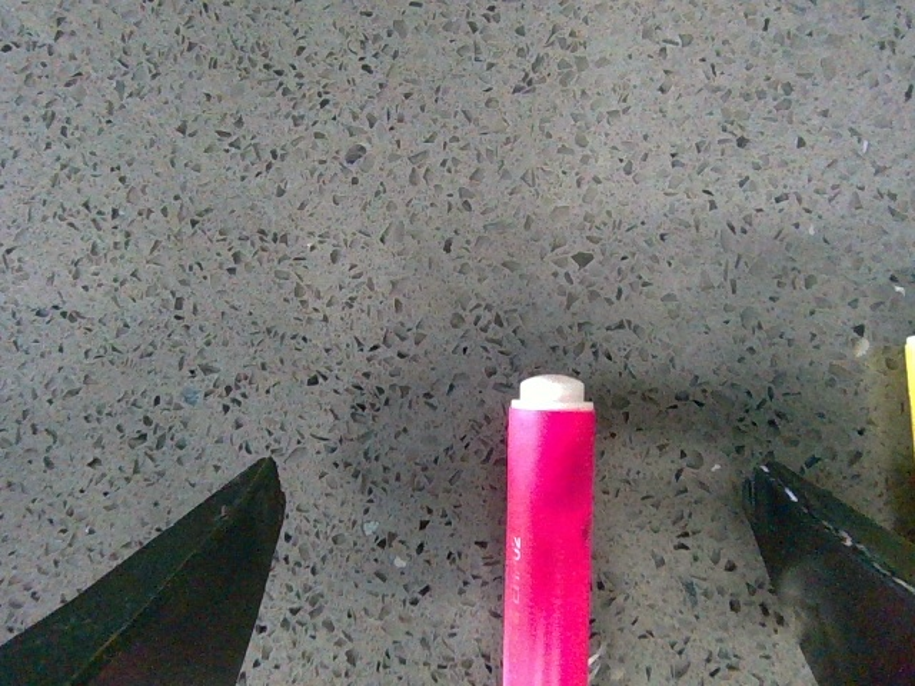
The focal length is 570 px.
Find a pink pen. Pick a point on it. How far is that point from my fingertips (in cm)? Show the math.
Where the fingertips would meet: pixel (502, 477), depth ≈ 10.0 cm
Pink pen: pixel (551, 573), depth ≈ 9.5 cm
Forward = object depth − fingertip depth = 9.5 − 10.0 = -0.5 cm
Right of the fingertips ≈ 0.8 cm
Down from the fingertips ≈ 1.5 cm
Distance = √(forward² + right² + down²) = √((-0.5)² + 0.8² + 1.5²) = 1.8 cm
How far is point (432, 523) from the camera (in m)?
0.112
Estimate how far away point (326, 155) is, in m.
0.119
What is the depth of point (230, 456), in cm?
11.8
